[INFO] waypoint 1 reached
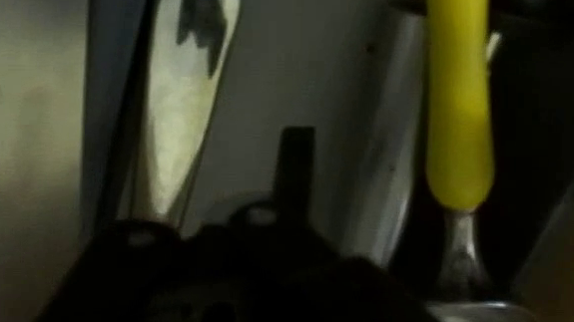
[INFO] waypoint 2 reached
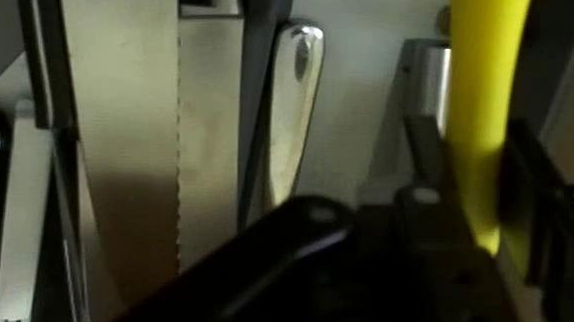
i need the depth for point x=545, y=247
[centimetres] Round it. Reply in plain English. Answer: That's 13 cm.
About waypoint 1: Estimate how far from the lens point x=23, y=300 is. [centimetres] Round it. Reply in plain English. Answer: I'd estimate 20 cm.
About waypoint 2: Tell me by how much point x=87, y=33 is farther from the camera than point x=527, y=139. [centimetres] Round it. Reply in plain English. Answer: Just about 10 cm.
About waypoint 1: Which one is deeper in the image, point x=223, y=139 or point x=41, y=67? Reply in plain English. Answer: Point x=223, y=139, it's more distant.
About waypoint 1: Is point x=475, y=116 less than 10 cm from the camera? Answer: no
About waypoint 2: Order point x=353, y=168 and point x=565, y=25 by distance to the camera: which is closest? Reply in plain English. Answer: It looks like point x=565, y=25 is nearer.
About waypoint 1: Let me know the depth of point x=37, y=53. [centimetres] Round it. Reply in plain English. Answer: It's about 15 cm away.
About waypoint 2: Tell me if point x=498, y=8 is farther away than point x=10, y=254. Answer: no
